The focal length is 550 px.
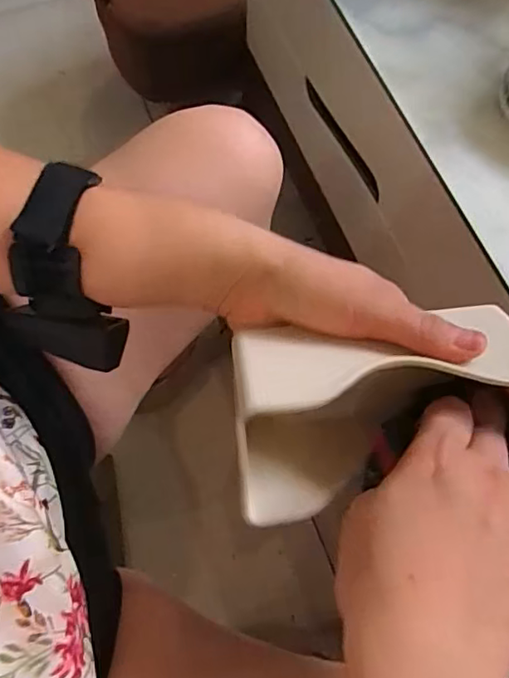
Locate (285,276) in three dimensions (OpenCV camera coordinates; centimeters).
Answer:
(1.4, -3.1, 27.0)

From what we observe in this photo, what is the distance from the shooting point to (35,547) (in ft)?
0.79

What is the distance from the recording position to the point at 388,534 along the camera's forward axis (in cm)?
22.4

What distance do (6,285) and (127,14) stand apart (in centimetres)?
69.8

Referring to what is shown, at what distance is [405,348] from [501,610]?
11.2 centimetres

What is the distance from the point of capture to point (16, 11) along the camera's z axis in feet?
3.39

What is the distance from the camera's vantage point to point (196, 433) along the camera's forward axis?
2.645 feet

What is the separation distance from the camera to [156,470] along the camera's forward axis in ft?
2.58

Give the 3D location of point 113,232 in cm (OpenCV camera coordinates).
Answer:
(-7.3, -5.5, 27.7)

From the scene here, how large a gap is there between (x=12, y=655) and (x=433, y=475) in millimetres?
189

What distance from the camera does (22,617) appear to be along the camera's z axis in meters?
0.24

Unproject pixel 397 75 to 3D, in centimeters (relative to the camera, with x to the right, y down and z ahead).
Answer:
(12.1, -22.8, 47.1)

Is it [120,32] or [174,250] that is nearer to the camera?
[174,250]

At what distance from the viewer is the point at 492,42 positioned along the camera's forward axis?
47.9 cm

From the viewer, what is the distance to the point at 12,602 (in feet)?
0.78

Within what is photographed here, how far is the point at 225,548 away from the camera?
76.9cm

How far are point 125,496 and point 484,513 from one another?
63.3 centimetres

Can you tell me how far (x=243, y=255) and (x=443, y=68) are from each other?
327 mm

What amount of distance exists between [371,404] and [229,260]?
0.12 meters

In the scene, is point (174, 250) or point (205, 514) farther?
point (205, 514)
